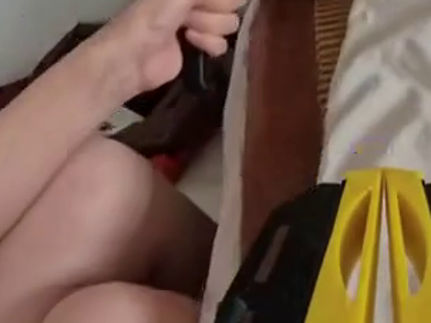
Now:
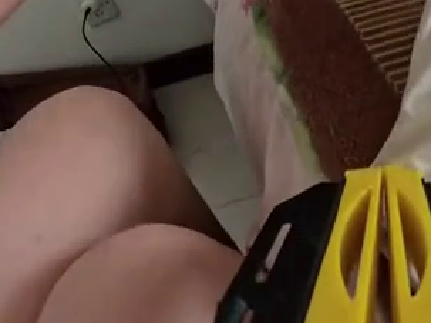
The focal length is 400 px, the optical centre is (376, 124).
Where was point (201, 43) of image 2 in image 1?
out of view
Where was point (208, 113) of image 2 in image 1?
hidden
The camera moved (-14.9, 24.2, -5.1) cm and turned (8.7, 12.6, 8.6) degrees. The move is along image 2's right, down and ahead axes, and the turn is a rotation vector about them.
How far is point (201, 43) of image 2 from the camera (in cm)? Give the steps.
Same point in image 1: out of view, so can't triangulate
Depth by eye ≈ 206.3 cm
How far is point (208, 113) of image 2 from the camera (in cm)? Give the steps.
Same point in image 1: hidden, so can't triangulate
Depth by eye ≈ 200.0 cm
